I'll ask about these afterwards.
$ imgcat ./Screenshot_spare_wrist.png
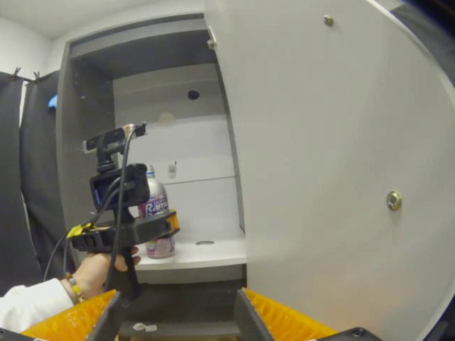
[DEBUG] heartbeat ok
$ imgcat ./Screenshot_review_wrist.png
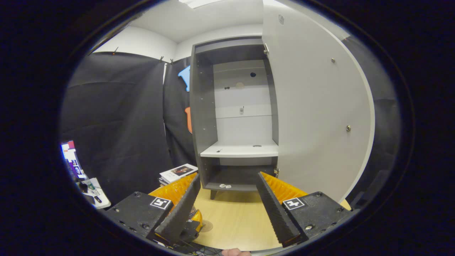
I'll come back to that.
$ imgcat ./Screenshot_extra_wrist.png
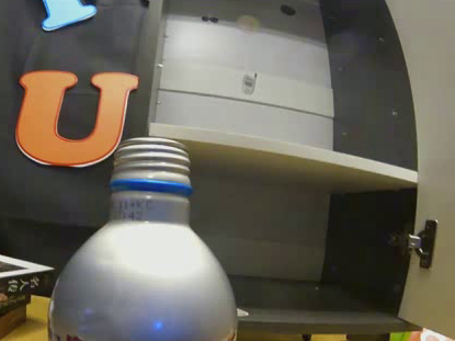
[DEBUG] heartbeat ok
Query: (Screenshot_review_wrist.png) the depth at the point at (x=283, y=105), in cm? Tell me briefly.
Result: About 35.5cm from the camera.
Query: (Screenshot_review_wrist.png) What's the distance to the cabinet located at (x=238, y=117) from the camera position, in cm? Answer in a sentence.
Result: Its depth is about 71.8cm.
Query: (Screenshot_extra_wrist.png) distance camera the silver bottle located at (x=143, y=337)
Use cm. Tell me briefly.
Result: Around 7.5cm.
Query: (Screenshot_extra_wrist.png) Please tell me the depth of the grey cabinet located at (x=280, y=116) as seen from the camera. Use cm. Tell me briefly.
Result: 63.7cm.
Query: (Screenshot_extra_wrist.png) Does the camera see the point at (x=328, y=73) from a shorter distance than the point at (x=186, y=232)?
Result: no
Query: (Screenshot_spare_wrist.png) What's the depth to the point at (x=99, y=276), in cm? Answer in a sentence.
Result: The point at (x=99, y=276) sits about 23.0cm away.
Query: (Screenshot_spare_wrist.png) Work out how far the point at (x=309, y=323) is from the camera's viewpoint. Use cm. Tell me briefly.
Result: Maybe 8.7cm.
